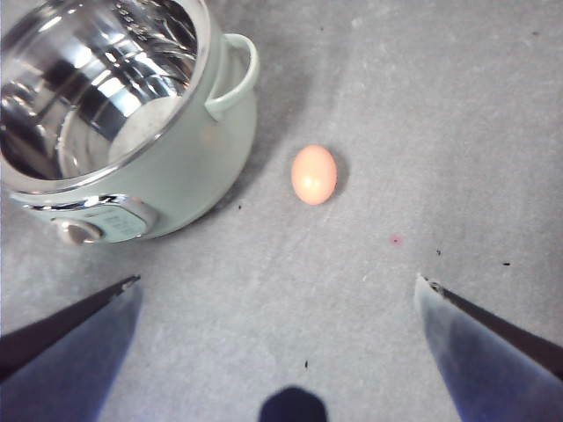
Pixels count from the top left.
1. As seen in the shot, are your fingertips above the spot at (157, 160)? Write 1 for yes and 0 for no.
0.
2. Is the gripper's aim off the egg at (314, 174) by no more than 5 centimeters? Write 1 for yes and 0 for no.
1
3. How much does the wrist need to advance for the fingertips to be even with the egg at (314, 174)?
23 centimeters forward.
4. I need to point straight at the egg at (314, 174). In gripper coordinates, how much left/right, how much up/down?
2 centimeters right; 3 centimeters down.
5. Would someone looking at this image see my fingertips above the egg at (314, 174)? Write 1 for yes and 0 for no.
0.
